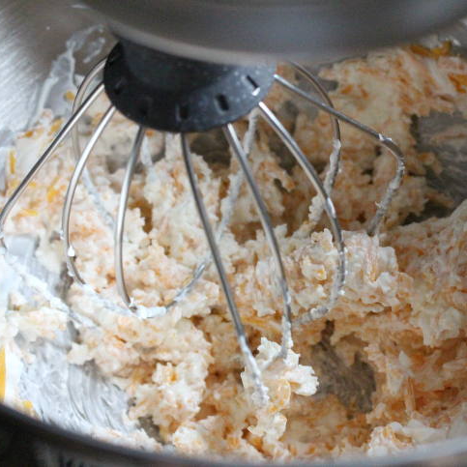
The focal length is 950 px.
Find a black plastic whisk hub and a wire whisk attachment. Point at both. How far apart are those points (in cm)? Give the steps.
Black plastic whisk hub: pixel (181, 88), depth ≈ 30.5 cm
Wire whisk attachment: pixel (181, 116), depth ≈ 30.7 cm
Offset in the image plane ≈ 0.9 cm
Depth offset = 30.7 - 30.5 = 0.2 cm
Distance = √(offset in the image plane² + depth offset²) = √(0.9² + 0.2²) = 0.9 cm
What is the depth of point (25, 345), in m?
0.447
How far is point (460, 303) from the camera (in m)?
0.451
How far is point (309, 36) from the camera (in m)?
0.263
